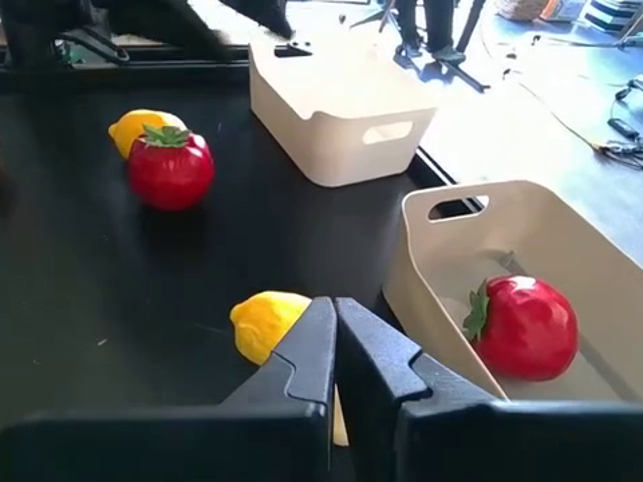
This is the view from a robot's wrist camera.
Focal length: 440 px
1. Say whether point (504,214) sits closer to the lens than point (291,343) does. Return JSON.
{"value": false}
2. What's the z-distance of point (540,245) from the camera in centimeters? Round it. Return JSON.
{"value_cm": 35}
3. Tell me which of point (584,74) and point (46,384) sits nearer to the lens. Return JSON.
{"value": "point (46,384)"}
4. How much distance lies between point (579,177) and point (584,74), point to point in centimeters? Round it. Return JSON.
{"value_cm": 172}
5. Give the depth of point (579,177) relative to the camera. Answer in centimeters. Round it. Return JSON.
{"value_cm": 229}
